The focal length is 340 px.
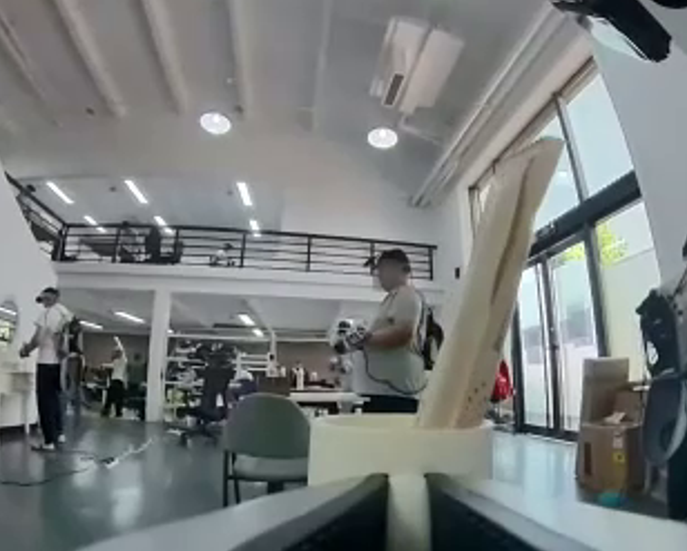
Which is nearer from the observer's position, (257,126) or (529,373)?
(529,373)

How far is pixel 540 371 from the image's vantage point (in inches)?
148.19

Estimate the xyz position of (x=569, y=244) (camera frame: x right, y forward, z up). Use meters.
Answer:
(2.713, 3.513, 0.440)

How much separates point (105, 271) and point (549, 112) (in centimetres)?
789.0

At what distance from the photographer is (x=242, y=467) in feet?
4.72

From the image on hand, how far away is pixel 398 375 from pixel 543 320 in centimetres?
298.6

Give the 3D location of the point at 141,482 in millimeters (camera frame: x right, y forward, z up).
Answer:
(-1647, 2223, -1559)

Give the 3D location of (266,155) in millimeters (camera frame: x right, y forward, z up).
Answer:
(-1661, 7120, 2559)

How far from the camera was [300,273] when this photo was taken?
6412 millimetres

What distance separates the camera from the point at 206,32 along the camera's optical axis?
17.136 ft

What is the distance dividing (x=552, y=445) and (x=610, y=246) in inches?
94.53

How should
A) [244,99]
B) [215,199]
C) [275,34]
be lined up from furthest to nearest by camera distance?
[215,199] > [244,99] > [275,34]

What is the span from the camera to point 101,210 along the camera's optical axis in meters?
7.66

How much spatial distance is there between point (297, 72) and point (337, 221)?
2995 millimetres

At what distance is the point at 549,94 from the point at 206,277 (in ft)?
20.86

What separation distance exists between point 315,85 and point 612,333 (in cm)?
632.4

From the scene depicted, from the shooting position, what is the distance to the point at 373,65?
17.831ft

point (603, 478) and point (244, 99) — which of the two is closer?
point (603, 478)

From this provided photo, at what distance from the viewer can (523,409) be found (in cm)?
398.7

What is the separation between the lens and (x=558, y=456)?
2665 millimetres

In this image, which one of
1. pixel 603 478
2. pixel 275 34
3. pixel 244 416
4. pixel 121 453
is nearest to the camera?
pixel 244 416

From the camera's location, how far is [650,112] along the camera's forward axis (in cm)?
214.9

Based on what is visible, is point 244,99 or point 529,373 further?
point 244,99
